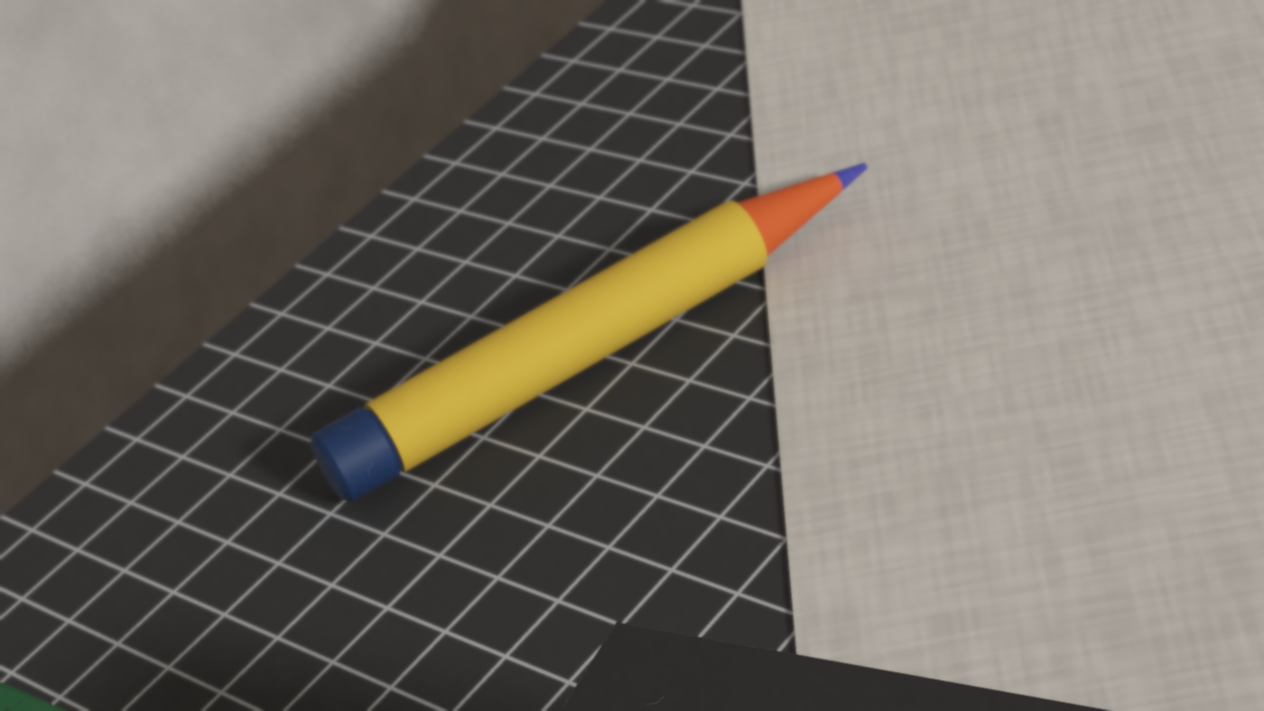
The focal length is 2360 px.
[request] depth check: the marker at (563, 337) vs point (852, 677), which is farther
1. the marker at (563, 337)
2. point (852, 677)
[reply] 1
[request] Given point (856, 660) and point (897, 281), return the one farther from the camera.
1. point (897, 281)
2. point (856, 660)
[reply] 1
[request] Is point (876, 690) at a shallower depth than point (339, 446)?
1. Yes
2. No
[reply] 1
[request] What's the depth to point (825, 685)?
1. 2 inches
2. 9 inches
3. 4 inches
4. 1 inch
[reply] 2
[request] Based on this photo, what's the distance between the marker at (563, 337) and point (897, 281)?
1. 4 inches
2. 2 inches
[reply] 2
